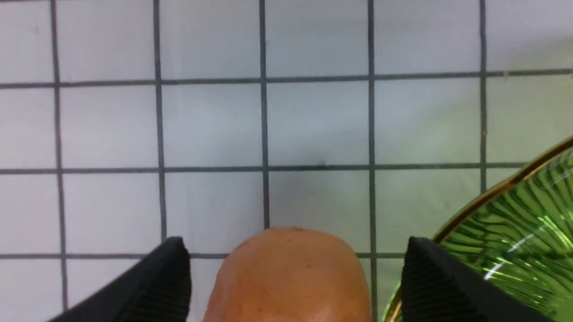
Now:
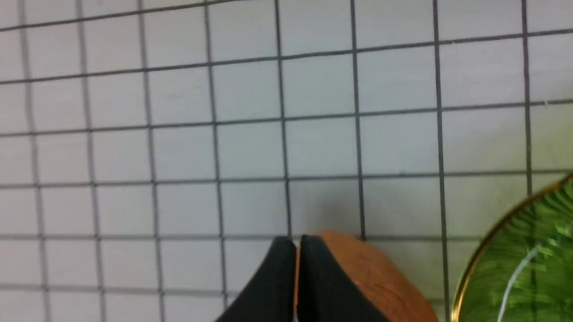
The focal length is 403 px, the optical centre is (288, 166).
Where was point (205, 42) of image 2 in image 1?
out of view
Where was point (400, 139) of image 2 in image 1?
[320, 116]
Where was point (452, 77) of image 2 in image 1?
[389, 34]
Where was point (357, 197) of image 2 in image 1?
[262, 194]
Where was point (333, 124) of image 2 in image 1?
[230, 93]
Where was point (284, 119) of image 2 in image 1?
[160, 82]
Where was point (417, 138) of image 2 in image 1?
[342, 116]
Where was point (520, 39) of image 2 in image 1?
out of view
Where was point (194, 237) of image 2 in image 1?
[29, 250]
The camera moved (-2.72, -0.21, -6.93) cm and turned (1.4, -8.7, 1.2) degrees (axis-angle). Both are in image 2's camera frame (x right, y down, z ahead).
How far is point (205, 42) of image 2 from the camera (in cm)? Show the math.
Same point in image 1: out of view, so can't triangulate
Depth by eye ≈ 26.8 cm
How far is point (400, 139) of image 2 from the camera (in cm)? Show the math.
Same point in image 1: (320, 116)
Lens distortion: small
With the camera's turn undone = (320, 116) rotated by (-1.4, 8.7, -1.2) degrees = (382, 124)
Disparity in x = 382 − 400 = -18 px
Pixels from centre = 382 − 288 = 94 px
Depth = (focal length × move right − pixels from centre × move ahead) / disparity = (403 × (-2.72) − 94 × (-6.93)) / (-18) = (-1096.16 − (-651.42)) / (-18) = -444.74 / (-18) = 24.7 cm
